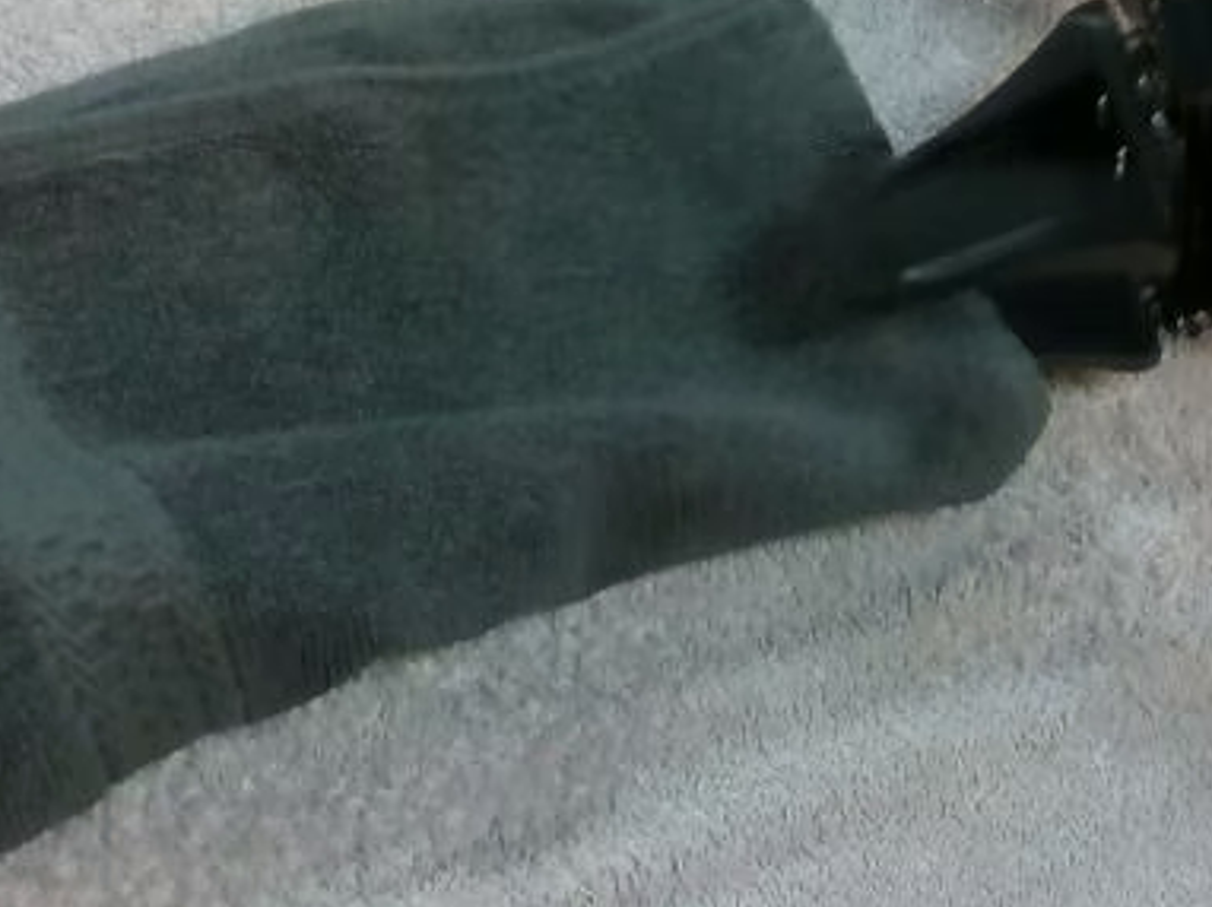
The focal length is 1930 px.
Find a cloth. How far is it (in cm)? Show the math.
Position in the image: (283, 356)
Opposite edges: (206, 44), (428, 645)
Span in the image = sqrt((428 - 206)**2 + (645 - 44)**2) = 641 px
Real span ~ 13.6 cm
Distance from the camera = focal length * real span / span in the image = 1930 * 13.6 / 641 = 40.9 cm
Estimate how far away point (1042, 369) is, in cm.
50.0
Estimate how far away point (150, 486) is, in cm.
35.6
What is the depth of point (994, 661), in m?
0.47
